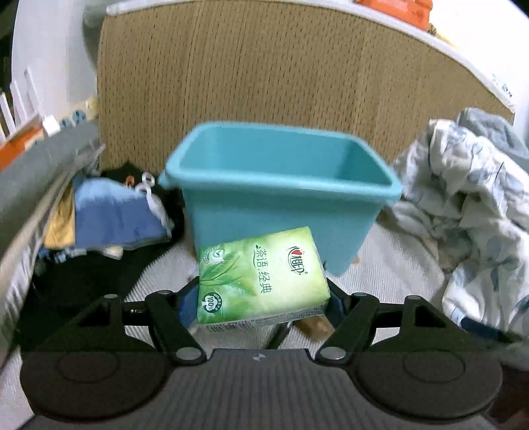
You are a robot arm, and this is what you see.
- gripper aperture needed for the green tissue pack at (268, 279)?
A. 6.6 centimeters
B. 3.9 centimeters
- A.
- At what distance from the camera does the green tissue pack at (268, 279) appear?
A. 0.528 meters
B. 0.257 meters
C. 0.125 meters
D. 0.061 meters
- C.
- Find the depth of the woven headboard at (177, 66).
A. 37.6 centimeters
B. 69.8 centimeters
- A.
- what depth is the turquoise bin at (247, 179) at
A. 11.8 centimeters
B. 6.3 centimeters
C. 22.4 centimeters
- C.
